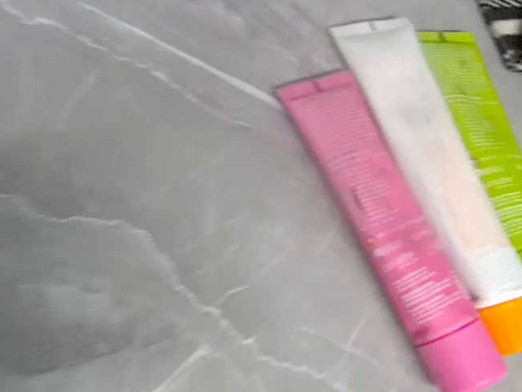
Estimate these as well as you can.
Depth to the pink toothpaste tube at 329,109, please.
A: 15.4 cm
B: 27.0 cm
B
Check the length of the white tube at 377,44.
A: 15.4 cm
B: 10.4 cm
A
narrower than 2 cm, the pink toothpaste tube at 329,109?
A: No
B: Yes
A
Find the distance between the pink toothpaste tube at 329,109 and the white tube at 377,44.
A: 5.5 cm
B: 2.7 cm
A
